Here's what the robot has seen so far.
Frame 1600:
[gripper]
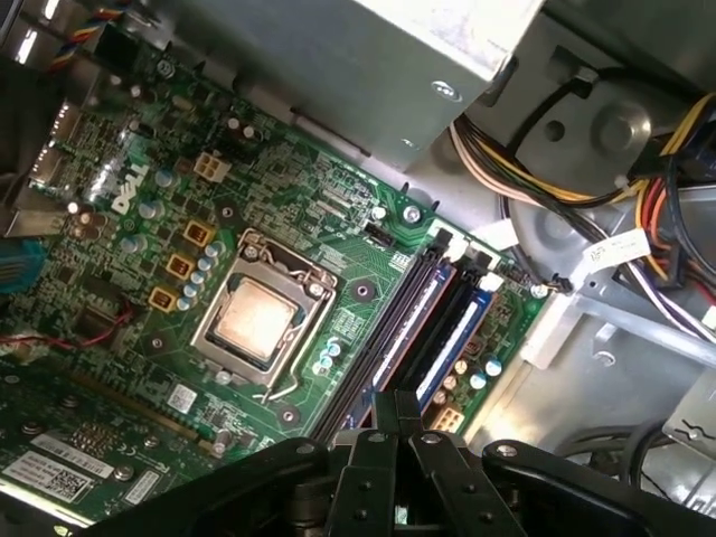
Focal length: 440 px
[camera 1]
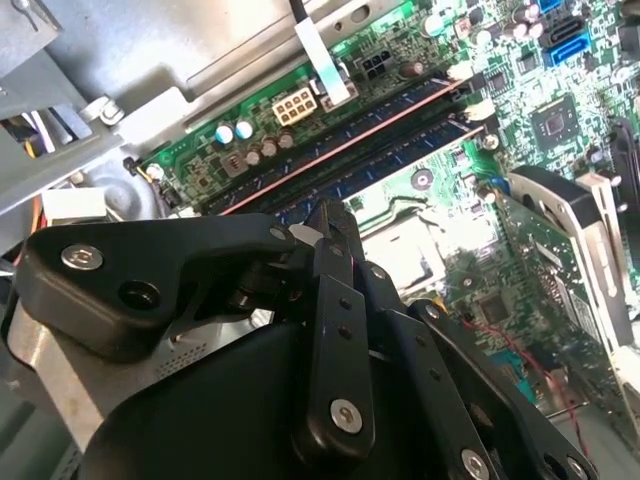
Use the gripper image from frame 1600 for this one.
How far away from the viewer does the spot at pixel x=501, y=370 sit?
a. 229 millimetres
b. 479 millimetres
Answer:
a
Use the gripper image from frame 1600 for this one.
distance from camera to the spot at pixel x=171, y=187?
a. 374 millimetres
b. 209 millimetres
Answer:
b
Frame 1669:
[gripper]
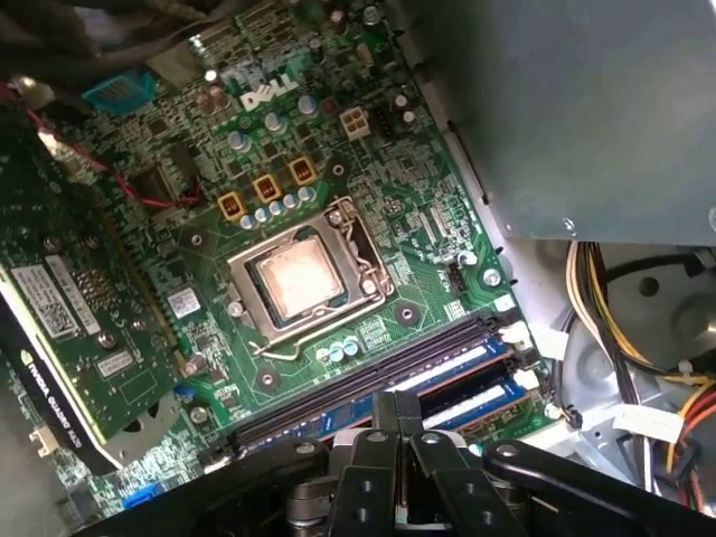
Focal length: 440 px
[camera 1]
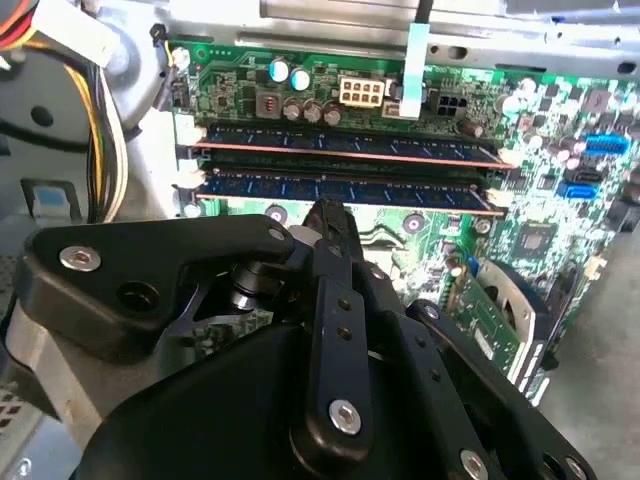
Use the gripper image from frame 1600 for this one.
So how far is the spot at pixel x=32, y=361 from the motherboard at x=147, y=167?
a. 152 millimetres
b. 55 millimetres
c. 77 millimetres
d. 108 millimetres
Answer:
d
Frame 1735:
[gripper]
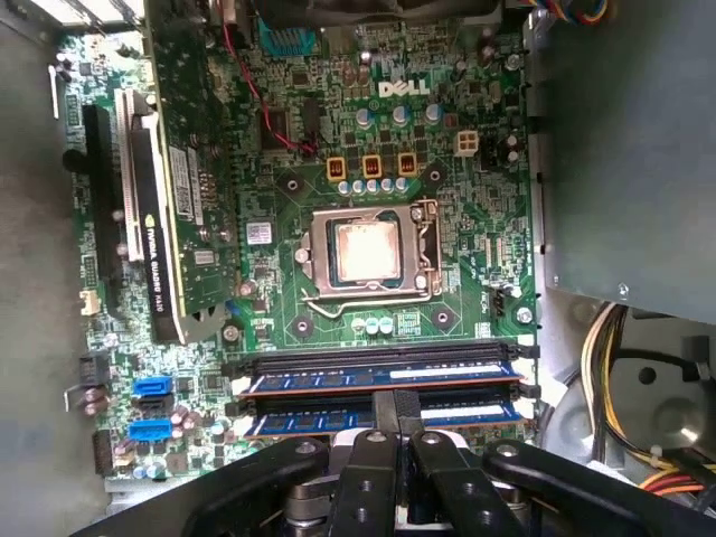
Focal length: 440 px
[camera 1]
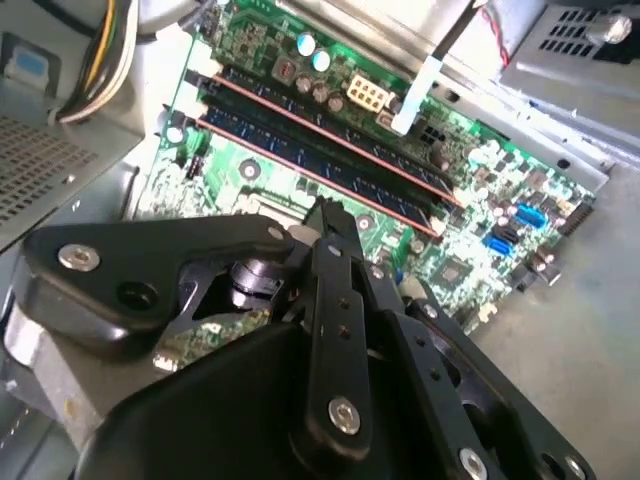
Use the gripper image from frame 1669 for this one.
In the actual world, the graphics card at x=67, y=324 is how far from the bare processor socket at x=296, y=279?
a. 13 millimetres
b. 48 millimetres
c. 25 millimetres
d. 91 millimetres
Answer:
d
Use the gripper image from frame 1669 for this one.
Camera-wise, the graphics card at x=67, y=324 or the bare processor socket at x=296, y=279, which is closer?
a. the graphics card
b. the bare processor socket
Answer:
a
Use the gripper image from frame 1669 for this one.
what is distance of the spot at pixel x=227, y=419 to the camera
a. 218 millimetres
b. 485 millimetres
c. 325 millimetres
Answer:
a
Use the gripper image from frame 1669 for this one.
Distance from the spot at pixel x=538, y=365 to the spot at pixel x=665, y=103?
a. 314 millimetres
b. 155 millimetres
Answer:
b
